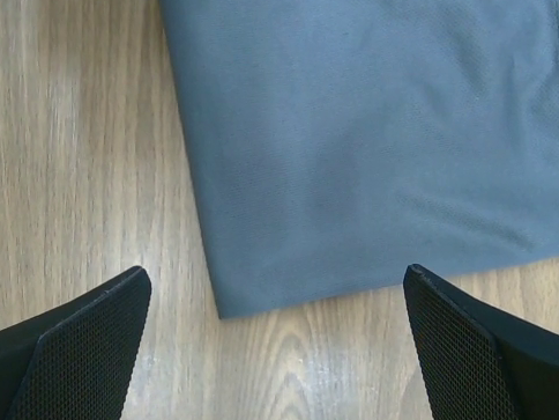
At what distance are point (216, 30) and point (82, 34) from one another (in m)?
0.065

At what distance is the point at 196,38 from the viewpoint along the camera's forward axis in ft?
0.733

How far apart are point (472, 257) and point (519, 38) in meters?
0.116

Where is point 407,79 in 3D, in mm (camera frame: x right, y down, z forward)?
(65, -66, 229)

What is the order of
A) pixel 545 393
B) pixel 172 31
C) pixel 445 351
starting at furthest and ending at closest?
pixel 172 31, pixel 445 351, pixel 545 393

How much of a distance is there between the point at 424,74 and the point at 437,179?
5.4 centimetres

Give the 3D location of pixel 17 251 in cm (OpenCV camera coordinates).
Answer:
(-12.7, 2.0, 22.2)

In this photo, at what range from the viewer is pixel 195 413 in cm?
22.6

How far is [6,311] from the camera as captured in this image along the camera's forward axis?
0.729 ft

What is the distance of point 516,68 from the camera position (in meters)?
0.231

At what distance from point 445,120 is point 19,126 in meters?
0.211

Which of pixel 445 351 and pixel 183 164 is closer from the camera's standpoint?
pixel 445 351

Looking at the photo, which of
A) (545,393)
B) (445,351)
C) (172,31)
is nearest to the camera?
(545,393)

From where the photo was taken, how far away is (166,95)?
0.224 metres

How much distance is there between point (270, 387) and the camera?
0.746 feet

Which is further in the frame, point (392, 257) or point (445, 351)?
point (392, 257)

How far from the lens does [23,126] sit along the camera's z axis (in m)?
0.222

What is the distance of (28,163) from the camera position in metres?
0.222

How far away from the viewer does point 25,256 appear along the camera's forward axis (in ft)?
0.730

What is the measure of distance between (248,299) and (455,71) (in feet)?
0.512

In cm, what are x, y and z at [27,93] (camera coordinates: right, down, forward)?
(-12.2, -5.6, 22.2)

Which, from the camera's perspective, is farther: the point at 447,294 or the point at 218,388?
the point at 218,388

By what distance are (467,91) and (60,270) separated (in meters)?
0.222
